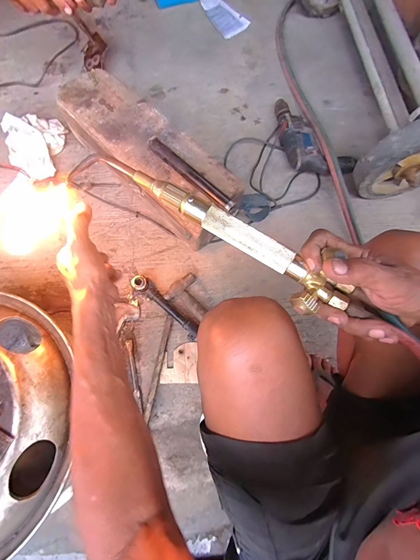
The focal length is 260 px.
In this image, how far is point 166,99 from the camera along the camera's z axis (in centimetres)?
82.7

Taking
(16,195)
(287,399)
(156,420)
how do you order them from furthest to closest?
(16,195), (156,420), (287,399)

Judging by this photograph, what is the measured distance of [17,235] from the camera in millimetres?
686

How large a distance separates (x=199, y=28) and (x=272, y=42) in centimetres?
26.0

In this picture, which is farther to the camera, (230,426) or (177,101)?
(177,101)

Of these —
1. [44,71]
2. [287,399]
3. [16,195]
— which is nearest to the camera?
[287,399]

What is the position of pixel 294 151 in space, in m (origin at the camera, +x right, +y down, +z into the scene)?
(0.231, -0.351, 0.712)

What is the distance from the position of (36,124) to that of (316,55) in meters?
0.921

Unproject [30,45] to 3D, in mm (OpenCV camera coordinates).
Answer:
(-591, -771, 861)

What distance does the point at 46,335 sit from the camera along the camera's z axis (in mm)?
451

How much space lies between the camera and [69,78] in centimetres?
83.4

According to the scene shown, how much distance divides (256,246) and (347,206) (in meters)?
0.546

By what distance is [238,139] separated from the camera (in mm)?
814

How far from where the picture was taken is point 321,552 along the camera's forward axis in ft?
0.875

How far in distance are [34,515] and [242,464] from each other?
360 millimetres

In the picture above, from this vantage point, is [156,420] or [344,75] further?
[344,75]

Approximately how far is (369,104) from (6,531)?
1.317 metres

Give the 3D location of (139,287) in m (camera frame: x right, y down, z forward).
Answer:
(-0.166, 0.018, 0.613)

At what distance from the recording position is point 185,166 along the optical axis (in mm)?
542

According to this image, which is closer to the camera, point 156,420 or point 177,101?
point 156,420

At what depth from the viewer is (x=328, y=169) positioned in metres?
0.715

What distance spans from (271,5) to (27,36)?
0.849 meters

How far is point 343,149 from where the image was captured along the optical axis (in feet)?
2.714
